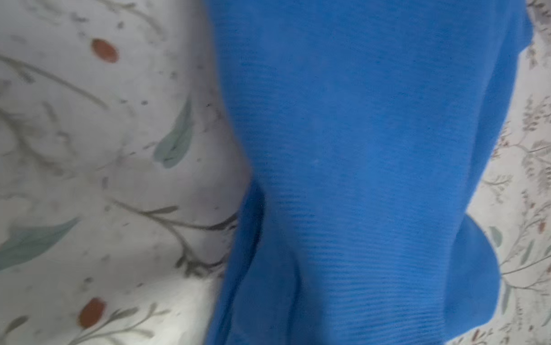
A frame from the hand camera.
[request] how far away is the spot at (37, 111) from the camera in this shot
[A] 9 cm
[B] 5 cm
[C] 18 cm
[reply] [A] 9 cm
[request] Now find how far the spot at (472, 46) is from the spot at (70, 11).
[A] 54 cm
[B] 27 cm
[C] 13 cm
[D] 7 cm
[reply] [C] 13 cm
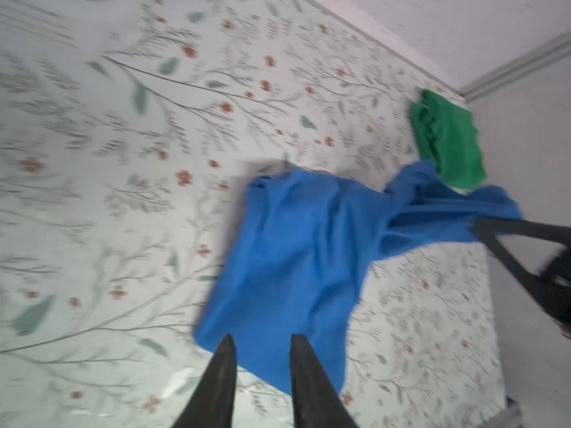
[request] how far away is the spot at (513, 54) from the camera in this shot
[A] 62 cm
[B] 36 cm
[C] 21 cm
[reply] [A] 62 cm
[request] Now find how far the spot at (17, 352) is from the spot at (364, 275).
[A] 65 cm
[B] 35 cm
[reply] [B] 35 cm
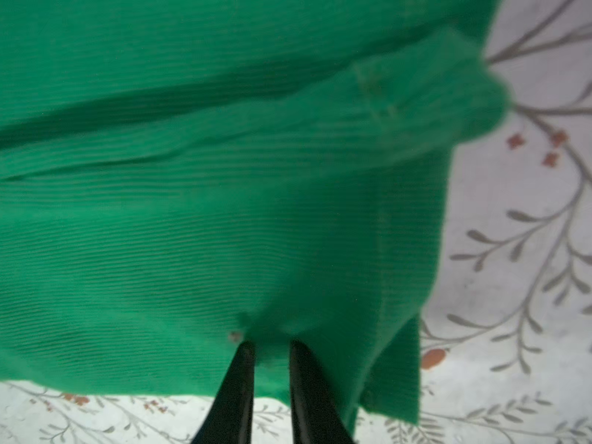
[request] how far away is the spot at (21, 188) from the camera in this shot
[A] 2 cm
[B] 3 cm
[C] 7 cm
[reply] [C] 7 cm
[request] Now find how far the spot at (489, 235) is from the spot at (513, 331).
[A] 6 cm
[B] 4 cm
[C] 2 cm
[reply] [B] 4 cm
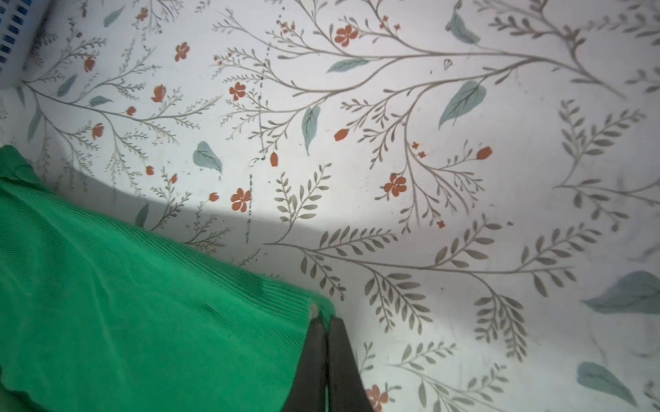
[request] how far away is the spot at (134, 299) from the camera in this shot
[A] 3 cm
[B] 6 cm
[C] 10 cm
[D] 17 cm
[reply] [D] 17 cm
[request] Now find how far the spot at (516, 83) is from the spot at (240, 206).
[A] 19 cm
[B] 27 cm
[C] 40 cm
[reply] [A] 19 cm
